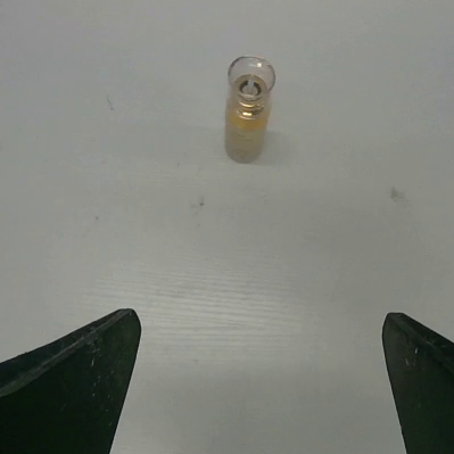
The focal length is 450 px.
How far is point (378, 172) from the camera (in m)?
0.444
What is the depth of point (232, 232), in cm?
41.6
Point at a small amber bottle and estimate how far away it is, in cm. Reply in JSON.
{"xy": [250, 74], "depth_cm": 32.7}
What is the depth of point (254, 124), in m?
0.359
